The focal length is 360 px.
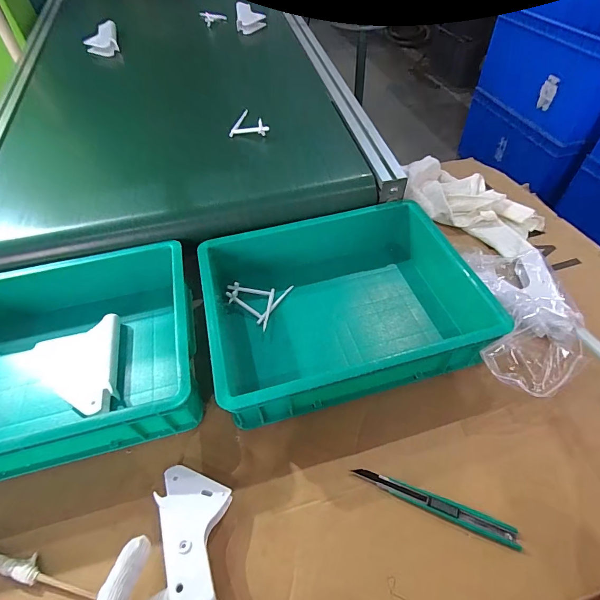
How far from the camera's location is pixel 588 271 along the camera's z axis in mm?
556

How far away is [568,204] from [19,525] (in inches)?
78.90

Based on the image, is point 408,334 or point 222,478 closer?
point 222,478

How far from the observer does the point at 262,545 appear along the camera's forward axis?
1.146 ft

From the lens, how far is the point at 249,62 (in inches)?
30.57

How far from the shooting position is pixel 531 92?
1.54 meters

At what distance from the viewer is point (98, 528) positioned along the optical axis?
36.3 cm

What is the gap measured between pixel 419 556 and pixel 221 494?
0.649ft

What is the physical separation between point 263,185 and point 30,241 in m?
0.33

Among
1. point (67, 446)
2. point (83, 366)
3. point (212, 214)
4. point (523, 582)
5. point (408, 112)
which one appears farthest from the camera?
point (408, 112)

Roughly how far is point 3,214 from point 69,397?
0.32 meters

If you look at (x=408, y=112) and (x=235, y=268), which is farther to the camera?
(x=408, y=112)

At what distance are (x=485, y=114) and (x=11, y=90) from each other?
1.94 m

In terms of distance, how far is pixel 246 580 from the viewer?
1.086ft

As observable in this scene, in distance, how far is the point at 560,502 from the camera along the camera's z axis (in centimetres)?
35.7

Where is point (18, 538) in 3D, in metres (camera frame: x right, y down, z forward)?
(-0.282, 0.239, 0.356)

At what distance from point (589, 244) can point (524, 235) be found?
3.67 inches

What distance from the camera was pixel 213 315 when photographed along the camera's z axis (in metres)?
0.43

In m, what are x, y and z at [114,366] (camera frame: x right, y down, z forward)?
(-0.241, 0.086, 0.460)

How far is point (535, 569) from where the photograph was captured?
321mm

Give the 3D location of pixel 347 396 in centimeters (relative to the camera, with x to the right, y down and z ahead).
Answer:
(5.7, 11.7, 43.1)

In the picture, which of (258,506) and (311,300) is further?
(311,300)

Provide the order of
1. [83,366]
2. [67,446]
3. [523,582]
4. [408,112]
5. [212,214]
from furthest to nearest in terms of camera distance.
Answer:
[408,112] → [212,214] → [83,366] → [67,446] → [523,582]
